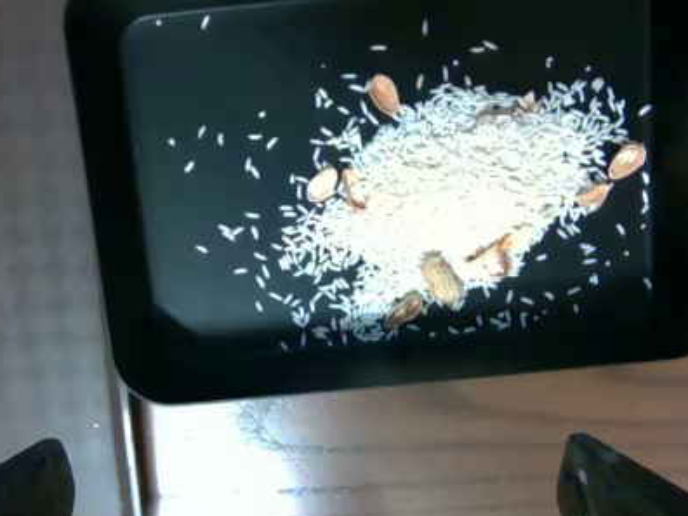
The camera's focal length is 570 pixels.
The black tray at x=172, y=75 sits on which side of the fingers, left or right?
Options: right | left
left
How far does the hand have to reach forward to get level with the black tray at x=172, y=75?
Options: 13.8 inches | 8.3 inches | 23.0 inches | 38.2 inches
8.3 inches
